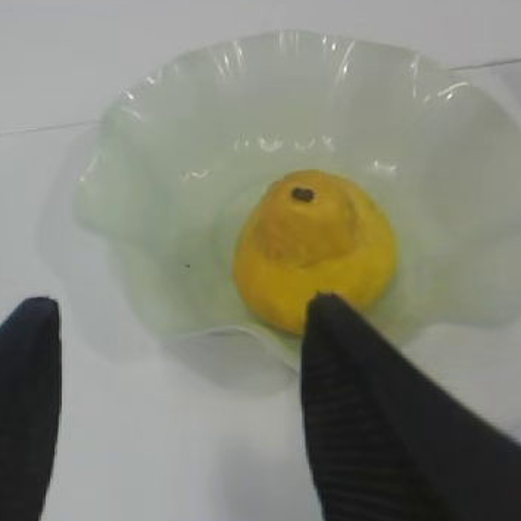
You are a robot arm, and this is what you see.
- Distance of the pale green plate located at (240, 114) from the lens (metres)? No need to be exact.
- Along the camera's viewing axis, the pale green plate located at (240, 114) is 0.42 metres out.
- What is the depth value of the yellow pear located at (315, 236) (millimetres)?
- From the viewpoint of this photo, the yellow pear located at (315, 236) is 291 millimetres away.
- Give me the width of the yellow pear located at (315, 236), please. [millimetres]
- Measured across, the yellow pear located at (315, 236) comes to 72 millimetres.
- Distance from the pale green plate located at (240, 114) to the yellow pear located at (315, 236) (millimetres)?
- The pale green plate located at (240, 114) lies at a distance from the yellow pear located at (315, 236) of about 139 millimetres.
